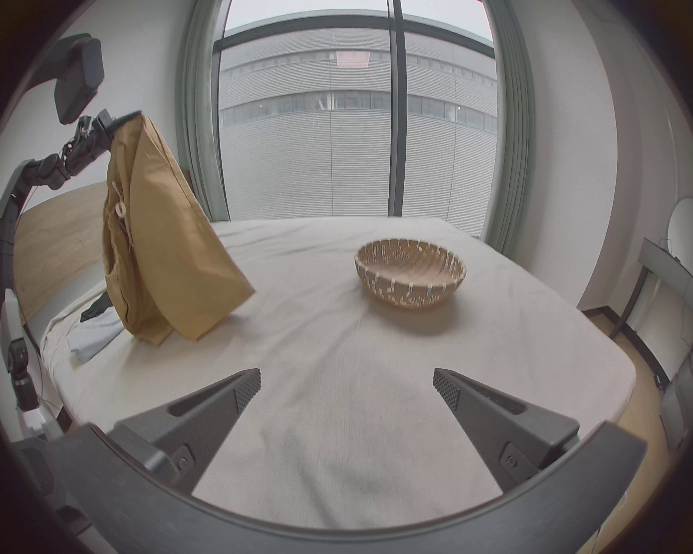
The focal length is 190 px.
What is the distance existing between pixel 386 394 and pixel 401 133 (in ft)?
4.840

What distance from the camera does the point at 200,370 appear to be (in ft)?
0.831

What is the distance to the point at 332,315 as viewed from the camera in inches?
15.01

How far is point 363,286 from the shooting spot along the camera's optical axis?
0.478 metres

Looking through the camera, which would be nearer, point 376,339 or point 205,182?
point 376,339

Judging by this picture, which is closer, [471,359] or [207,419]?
[207,419]

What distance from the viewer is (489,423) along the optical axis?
4.7 centimetres

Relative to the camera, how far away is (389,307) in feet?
1.318

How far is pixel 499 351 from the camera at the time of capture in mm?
273

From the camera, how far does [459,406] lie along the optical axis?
67 millimetres

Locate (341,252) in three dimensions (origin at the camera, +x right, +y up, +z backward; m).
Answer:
(-0.017, 0.093, -0.685)

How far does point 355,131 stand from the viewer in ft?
3.890

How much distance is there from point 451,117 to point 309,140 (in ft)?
3.594

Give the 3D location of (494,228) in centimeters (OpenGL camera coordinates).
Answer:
(121.7, 40.5, -125.7)

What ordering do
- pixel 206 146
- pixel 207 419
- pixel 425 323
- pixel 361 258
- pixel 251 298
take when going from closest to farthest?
pixel 207 419
pixel 425 323
pixel 251 298
pixel 361 258
pixel 206 146

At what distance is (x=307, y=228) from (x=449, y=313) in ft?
2.824

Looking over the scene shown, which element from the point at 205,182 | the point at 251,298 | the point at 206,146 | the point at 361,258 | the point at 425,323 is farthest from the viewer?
the point at 205,182

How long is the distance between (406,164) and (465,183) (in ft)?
1.710

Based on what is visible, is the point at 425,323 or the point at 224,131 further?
the point at 224,131

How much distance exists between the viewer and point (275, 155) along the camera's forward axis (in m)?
1.245

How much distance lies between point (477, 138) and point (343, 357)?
1770 mm

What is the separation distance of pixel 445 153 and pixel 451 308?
135.8cm

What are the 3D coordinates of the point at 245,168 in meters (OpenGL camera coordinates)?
(-0.812, 0.883, -1.274)
